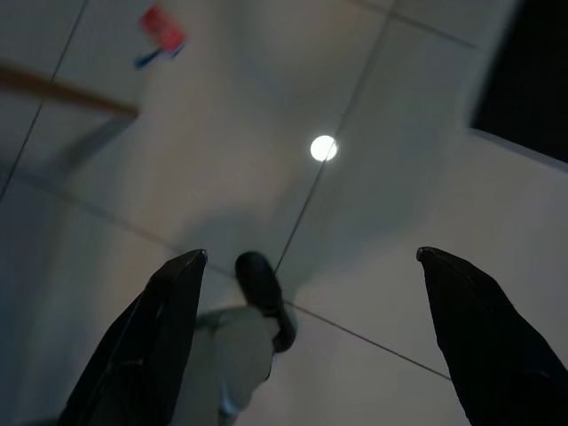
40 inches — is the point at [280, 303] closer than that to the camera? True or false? true
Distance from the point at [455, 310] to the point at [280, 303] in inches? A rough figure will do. 23
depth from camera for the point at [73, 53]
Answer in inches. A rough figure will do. 28
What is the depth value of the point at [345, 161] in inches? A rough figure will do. 26
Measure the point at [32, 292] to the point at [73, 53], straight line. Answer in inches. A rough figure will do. 22
